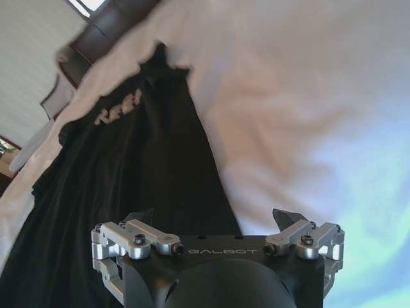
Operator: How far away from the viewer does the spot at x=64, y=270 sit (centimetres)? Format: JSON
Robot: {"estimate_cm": 36.2}
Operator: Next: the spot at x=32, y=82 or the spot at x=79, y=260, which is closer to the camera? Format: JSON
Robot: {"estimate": "spot at x=79, y=260"}
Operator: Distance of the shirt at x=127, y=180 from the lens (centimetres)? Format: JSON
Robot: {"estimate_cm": 35.9}
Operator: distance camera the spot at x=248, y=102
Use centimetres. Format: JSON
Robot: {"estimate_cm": 32.7}
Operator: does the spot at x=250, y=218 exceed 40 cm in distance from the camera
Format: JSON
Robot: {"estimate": false}
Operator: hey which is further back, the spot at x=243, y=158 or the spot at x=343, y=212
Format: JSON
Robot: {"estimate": "spot at x=243, y=158"}
